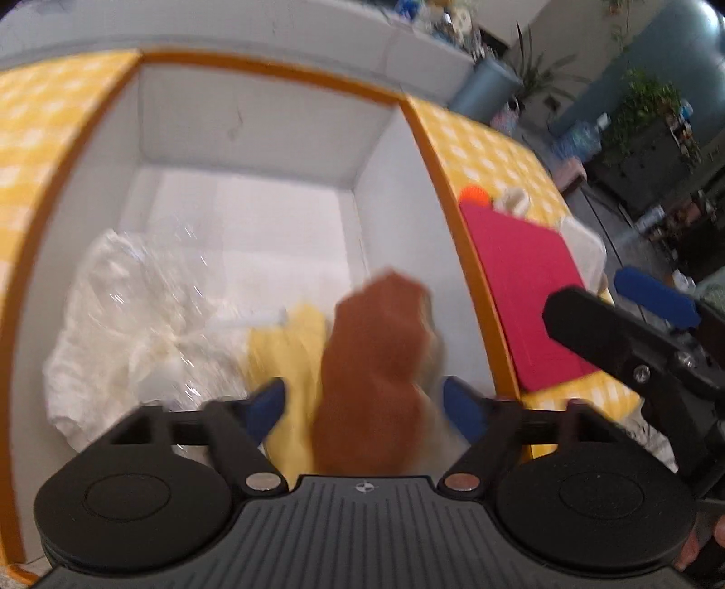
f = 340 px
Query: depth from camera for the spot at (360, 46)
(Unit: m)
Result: Estimated at 1.270 metres.
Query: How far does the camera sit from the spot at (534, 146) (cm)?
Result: Depth: 196.0 centimetres.
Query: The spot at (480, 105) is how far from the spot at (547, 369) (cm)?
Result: Looks like 172.5 centimetres.
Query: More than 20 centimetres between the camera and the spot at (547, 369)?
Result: No.
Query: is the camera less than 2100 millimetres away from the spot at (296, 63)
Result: Yes.
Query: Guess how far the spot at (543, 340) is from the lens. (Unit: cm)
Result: Around 16.5 centimetres.
